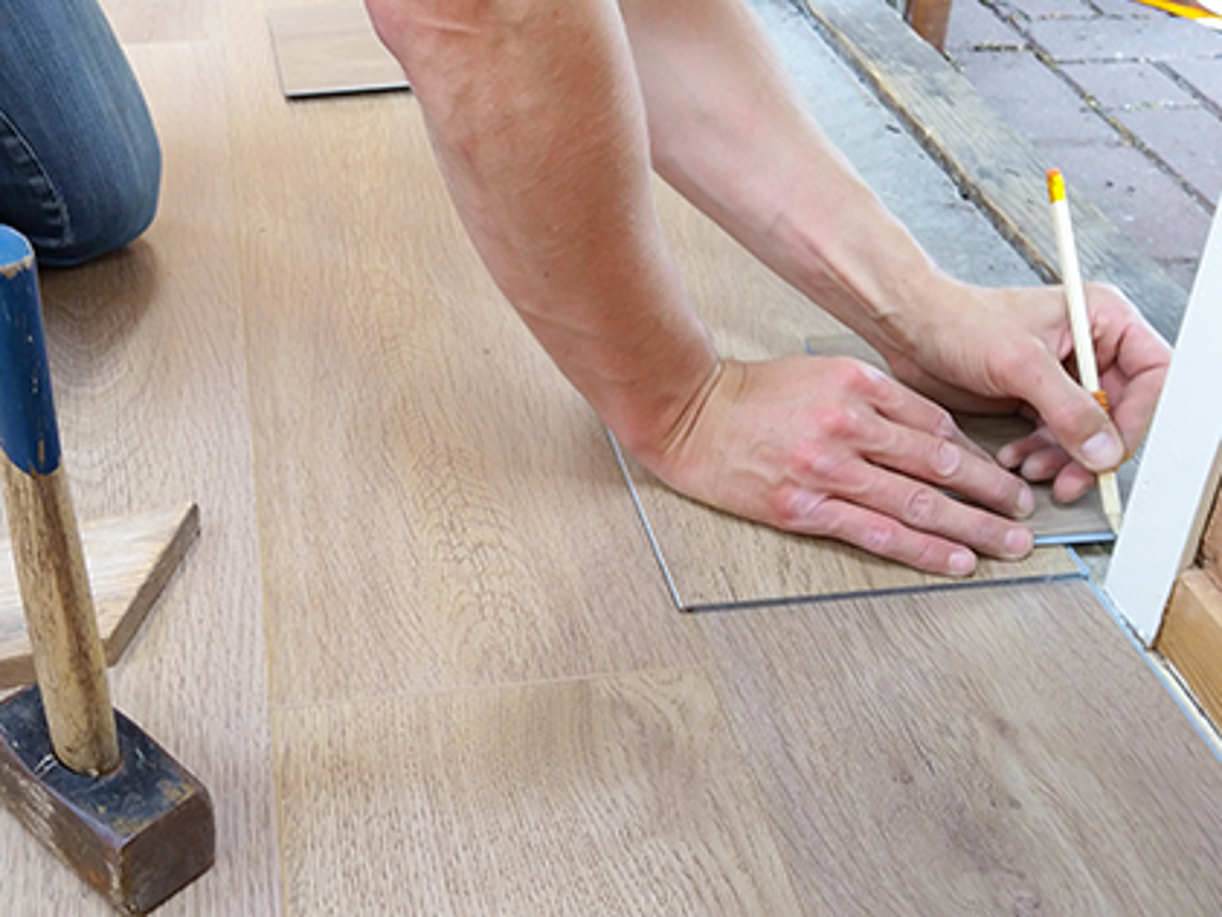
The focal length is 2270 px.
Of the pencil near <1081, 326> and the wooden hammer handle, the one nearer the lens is the wooden hammer handle.
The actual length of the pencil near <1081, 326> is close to 6.4 inches.
